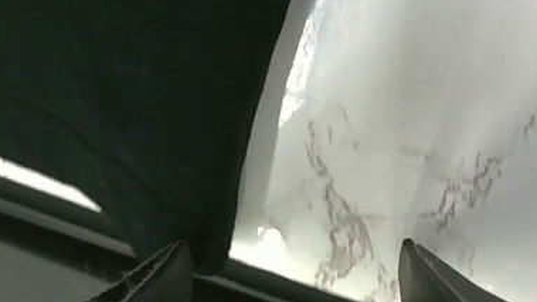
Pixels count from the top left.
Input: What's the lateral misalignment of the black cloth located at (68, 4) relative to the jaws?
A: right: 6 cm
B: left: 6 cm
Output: B
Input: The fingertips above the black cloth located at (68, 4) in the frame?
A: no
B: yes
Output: A
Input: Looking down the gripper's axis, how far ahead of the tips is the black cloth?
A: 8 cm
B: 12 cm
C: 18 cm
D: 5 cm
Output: D
